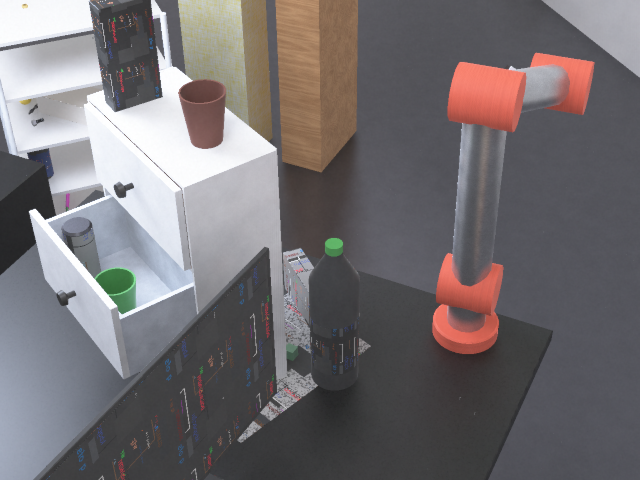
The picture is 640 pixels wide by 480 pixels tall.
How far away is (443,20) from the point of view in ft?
16.468

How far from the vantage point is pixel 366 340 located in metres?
1.988

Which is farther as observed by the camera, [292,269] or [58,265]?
[292,269]

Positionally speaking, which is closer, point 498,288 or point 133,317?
point 133,317

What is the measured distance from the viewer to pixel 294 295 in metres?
2.055

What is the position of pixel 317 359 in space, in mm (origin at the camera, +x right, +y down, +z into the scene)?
(-4, 215, 1854)

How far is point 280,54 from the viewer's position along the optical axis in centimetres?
378.6

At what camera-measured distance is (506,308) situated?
11.221 ft

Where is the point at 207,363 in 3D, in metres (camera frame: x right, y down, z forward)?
(-0.164, 0.180, 1.508)

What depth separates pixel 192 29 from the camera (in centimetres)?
384.9

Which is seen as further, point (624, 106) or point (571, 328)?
point (624, 106)

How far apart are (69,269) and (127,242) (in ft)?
0.806

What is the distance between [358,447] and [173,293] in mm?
427

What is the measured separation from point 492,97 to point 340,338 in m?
0.501

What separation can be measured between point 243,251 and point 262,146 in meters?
0.180

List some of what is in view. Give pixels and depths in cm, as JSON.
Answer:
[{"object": "can", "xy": [82, 243], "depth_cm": 177.3}, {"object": "cup", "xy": [204, 111], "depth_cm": 155.6}]

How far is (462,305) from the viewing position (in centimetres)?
190.1

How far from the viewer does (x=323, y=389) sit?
6.201 feet
